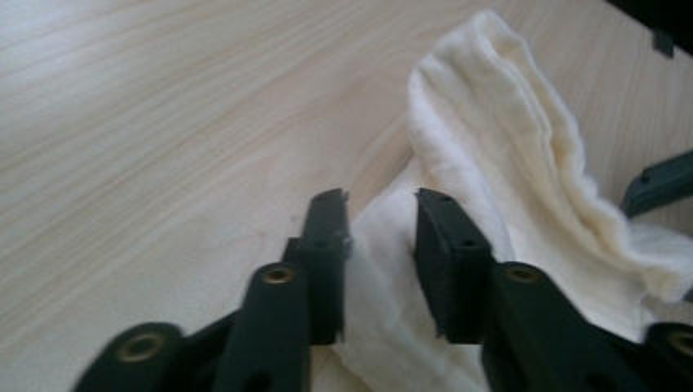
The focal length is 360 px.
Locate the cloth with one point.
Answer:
[505,123]

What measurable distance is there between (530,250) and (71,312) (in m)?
0.18

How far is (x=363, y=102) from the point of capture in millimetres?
193

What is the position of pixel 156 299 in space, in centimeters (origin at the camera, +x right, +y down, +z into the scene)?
(-6.4, 3.5, 11.9)

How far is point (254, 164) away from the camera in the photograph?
0.507 feet

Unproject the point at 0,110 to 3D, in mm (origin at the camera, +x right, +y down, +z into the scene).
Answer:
(-132, -33, 135)

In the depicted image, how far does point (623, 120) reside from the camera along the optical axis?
0.857 ft

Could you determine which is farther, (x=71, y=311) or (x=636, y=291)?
(x=636, y=291)

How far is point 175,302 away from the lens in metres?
0.12

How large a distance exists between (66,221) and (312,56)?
140 millimetres

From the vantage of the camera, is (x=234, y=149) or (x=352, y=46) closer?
(x=234, y=149)

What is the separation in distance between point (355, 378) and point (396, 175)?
9.6 centimetres

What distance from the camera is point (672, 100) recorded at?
0.30m

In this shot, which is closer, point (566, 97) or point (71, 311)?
point (71, 311)

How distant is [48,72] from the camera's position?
14.8 cm

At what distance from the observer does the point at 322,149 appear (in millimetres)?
169

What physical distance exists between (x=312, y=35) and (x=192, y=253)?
14.5cm

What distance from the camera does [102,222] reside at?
0.13 metres
